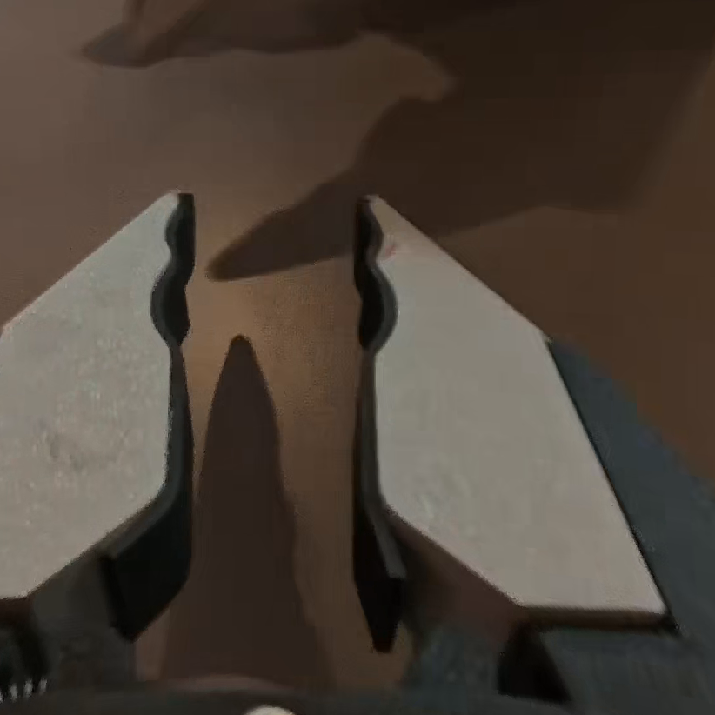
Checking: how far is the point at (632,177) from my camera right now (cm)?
20.0 centimetres
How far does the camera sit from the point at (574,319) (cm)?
18.4 centimetres
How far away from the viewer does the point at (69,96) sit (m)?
0.206 metres
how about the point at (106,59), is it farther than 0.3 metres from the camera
nope
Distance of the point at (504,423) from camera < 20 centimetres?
yep
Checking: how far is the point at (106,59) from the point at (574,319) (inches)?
6.5 inches
